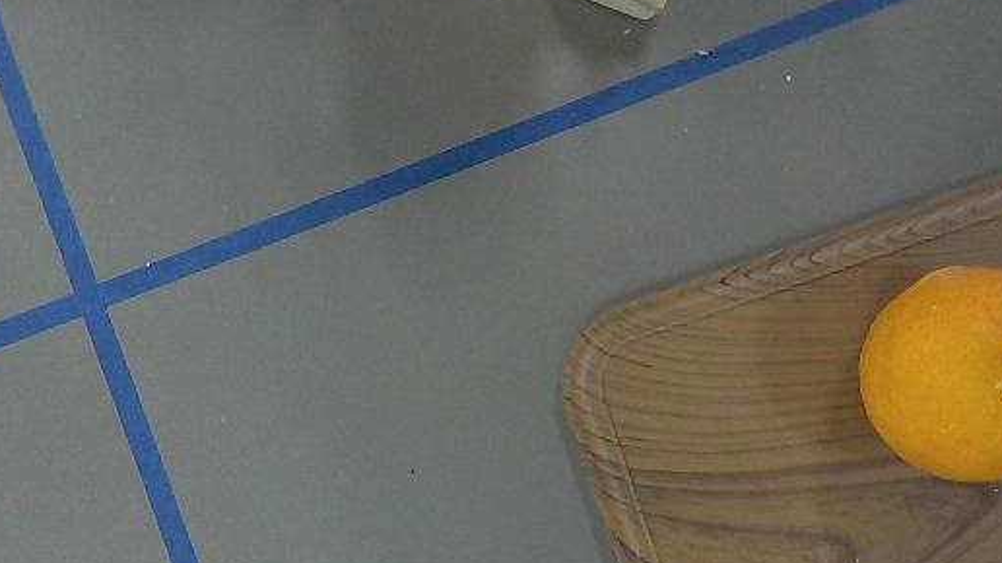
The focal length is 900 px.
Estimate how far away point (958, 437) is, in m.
0.297
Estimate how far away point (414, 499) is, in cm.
35.7
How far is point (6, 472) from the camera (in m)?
0.360
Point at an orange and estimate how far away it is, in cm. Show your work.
Pixel: (977, 360)
Opposite edges: (979, 268), (979, 480)
Span in the image = 480 − 268 = 212 px
Actual span ≈ 7.2 cm
Distance from the camera = focal length × actual span / span in the image = 900 × 7.2 / 212 = 30.6 cm
